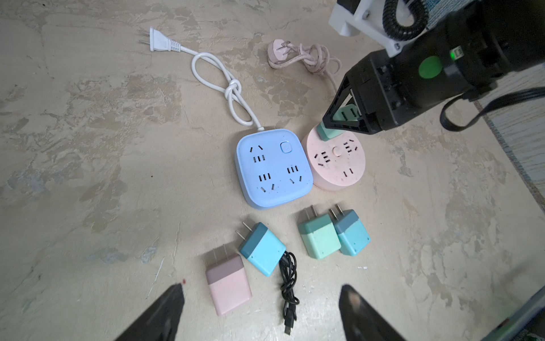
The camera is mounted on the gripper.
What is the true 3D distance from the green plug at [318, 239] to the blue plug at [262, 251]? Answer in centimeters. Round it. About 8 cm apart.
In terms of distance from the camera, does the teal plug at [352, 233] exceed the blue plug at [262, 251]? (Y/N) Y
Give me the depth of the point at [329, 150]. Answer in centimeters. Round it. The depth is 29 cm.
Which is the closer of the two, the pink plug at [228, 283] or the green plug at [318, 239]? The nearer one is the pink plug.
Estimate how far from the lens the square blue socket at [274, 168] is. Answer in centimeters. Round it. Roughly 26 cm.
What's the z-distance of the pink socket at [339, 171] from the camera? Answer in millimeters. About 283 mm from the camera.
